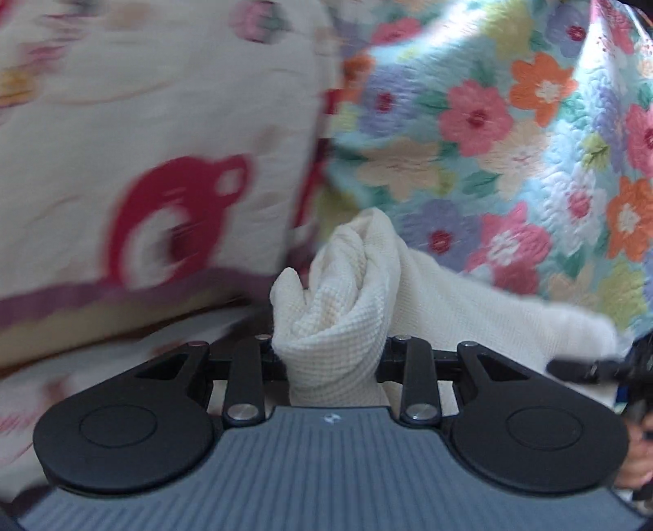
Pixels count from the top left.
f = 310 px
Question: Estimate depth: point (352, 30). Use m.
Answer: approximately 0.548 m

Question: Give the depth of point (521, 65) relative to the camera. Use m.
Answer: approximately 0.402 m

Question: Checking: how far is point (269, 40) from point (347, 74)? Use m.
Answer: approximately 0.209 m

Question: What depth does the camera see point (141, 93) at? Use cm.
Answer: approximately 26.1 cm

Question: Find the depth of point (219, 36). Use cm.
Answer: approximately 29.7 cm

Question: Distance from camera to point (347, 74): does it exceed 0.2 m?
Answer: yes

